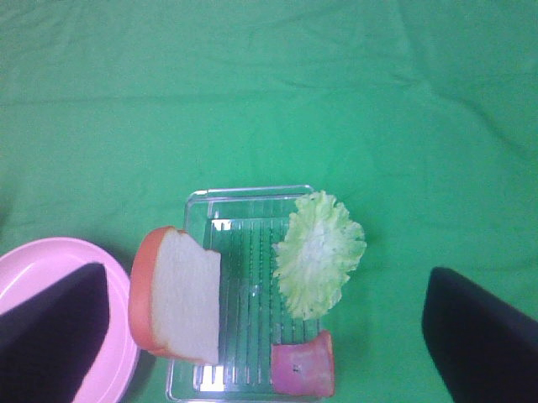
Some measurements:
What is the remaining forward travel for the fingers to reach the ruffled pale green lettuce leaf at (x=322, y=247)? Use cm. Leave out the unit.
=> 23.0
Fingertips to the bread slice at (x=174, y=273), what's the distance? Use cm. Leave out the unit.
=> 23.3
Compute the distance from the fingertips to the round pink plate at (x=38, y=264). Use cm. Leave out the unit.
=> 42.9
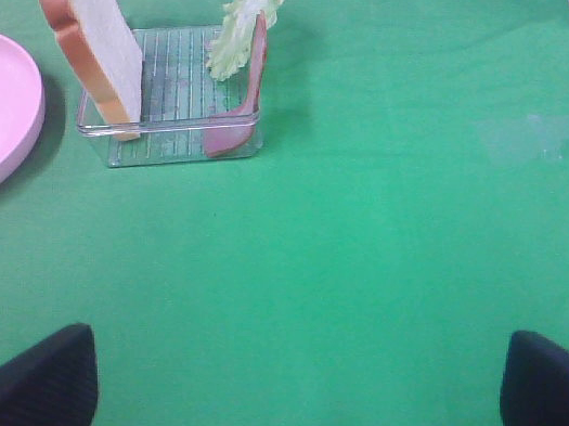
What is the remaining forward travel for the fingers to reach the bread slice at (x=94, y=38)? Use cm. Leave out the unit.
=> 29.3
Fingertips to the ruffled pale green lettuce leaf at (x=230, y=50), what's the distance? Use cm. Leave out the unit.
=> 39.4
